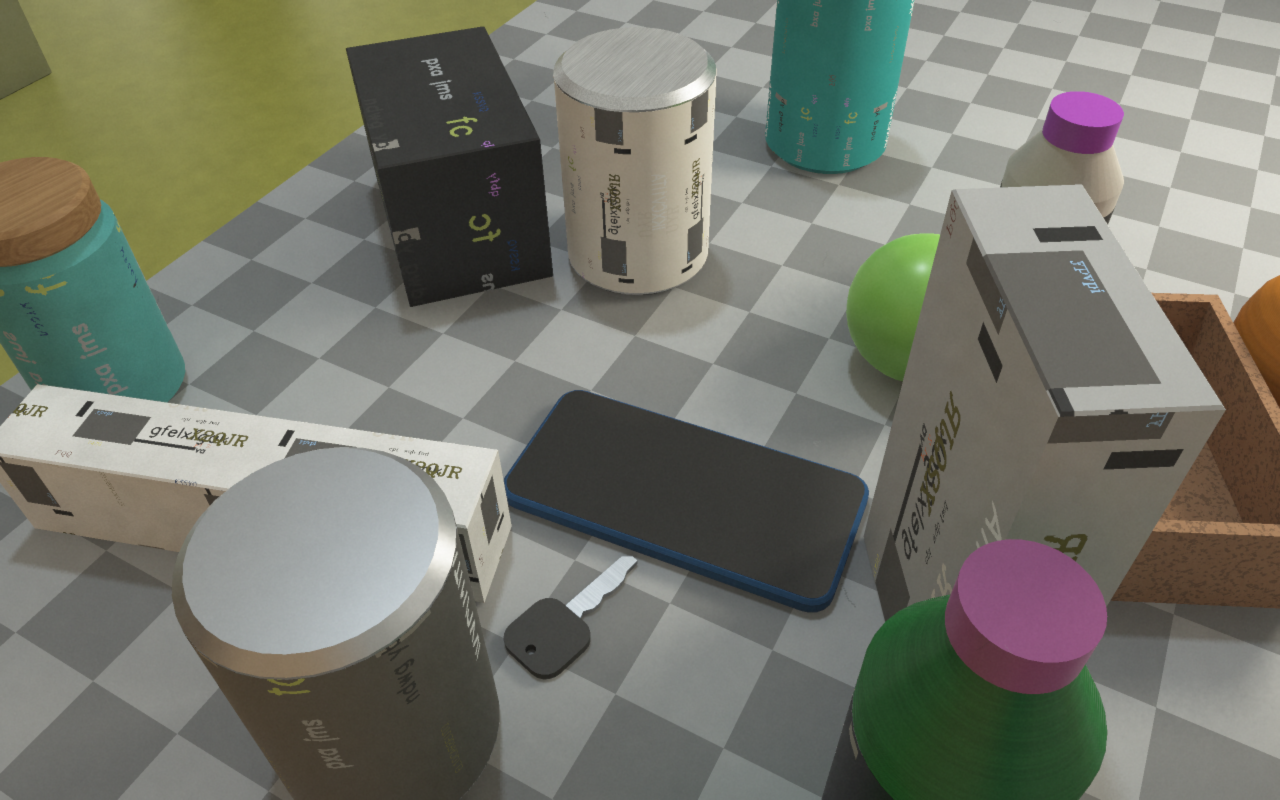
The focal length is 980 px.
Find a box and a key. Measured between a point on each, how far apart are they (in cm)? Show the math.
Box: at (453, 164), depth ~ 44.6 cm
Key: at (561, 625), depth ~ 36.2 cm
Difference across the image ~ 19.8 cm
Depth difference = 44.6 - 36.2 = 8.4 cm
Distance = sqrt(difference across the image**2 + depth difference**2) = sqrt(19.8**2 + 8.4**2) = 21.5 cm
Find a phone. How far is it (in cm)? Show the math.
Pixel: (692, 498)
Opposite edges: (532, 437), (849, 550)
Size in pixels = sqrt((849 - 532)**2 + (550 - 437)**2) = 337 px
True size ~ 14.0 cm
Distance = focal length * true size / size in pixels = 980 * 14.0 / 337 = 40.7 cm
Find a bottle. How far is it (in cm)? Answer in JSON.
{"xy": [981, 688], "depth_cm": 21.0}
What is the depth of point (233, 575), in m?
0.25
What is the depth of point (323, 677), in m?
0.24
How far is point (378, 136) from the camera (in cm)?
45.3
